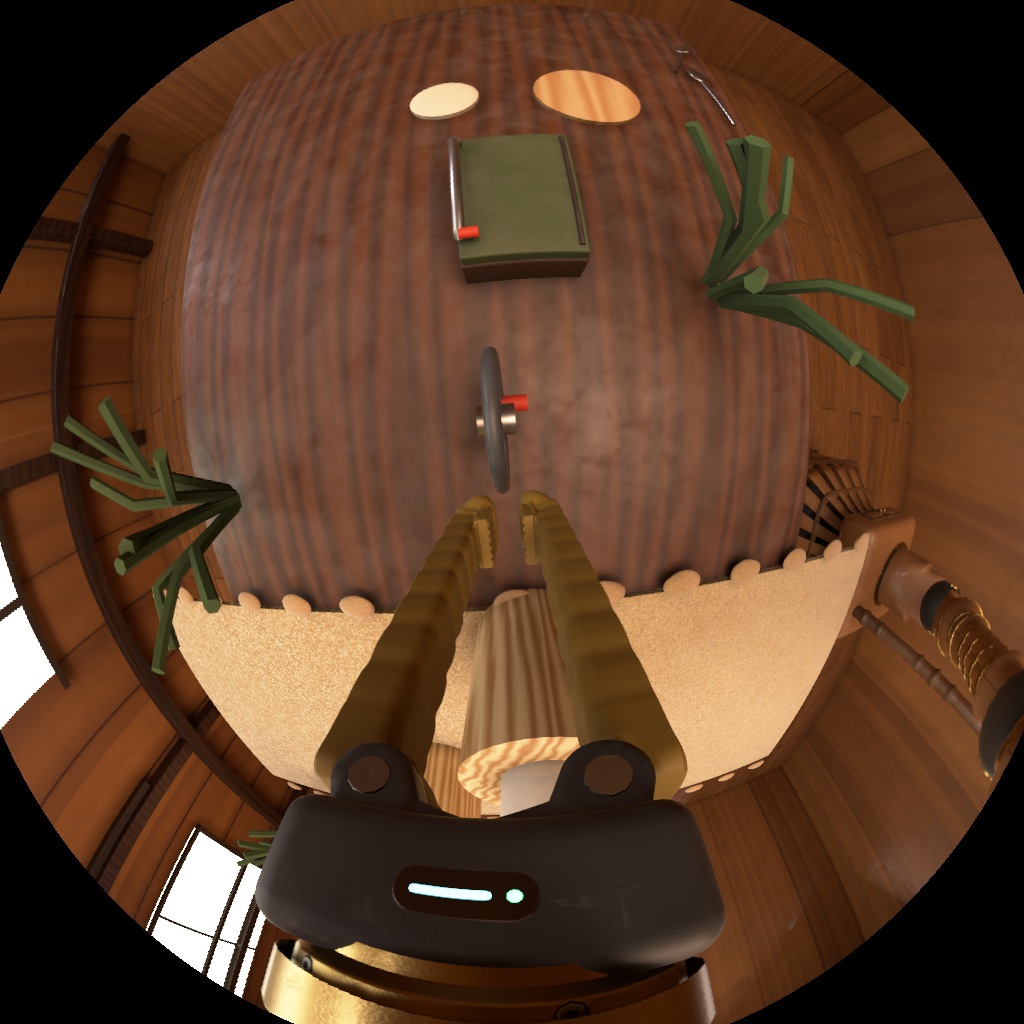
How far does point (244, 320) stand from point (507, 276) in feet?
1.233

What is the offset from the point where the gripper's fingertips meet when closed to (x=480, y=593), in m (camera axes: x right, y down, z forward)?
(-0.039, 0.099, 0.199)

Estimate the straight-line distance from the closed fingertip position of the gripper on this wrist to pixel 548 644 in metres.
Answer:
0.150

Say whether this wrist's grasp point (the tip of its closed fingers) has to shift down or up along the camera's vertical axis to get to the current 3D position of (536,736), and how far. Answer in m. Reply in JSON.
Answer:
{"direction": "down", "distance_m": 0.156}

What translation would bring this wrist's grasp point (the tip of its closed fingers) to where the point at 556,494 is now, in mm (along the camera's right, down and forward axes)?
(55, -29, 157)

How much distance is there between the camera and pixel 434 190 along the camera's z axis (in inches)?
10.68

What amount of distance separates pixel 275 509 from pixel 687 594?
0.599 m

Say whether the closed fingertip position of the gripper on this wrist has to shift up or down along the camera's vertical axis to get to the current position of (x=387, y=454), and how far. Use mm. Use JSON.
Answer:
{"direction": "up", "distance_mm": 76}

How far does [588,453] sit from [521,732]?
29.5 cm

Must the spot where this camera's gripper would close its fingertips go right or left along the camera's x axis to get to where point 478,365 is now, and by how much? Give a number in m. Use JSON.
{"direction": "left", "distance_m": 0.035}

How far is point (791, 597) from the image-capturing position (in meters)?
0.429

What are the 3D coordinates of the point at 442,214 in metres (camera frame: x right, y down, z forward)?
(-0.083, -0.357, 0.284)

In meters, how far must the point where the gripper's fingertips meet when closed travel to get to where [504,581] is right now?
0.209

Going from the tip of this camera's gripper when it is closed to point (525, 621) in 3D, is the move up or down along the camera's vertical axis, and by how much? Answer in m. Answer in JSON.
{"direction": "down", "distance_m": 0.111}

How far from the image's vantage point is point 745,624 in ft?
1.448

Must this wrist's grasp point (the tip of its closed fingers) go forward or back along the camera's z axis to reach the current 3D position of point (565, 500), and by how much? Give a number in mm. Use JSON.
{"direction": "forward", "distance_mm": 159}

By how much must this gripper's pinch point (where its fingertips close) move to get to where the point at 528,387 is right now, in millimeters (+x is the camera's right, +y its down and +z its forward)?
(21, -146, 120)

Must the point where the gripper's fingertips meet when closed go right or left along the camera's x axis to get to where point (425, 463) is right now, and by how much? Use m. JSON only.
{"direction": "left", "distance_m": 0.099}

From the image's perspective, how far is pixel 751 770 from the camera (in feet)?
6.667

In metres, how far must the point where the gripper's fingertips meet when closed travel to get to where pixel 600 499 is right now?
0.194
